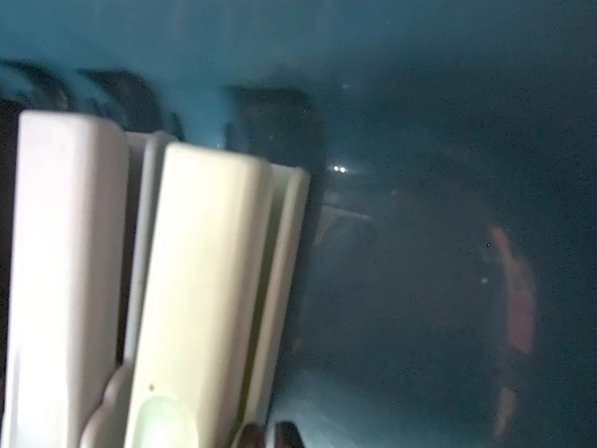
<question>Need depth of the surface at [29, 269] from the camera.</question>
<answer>93 millimeters</answer>
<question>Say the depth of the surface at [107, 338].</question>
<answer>98 millimeters</answer>
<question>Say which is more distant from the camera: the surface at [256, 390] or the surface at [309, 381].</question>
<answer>the surface at [309, 381]</answer>
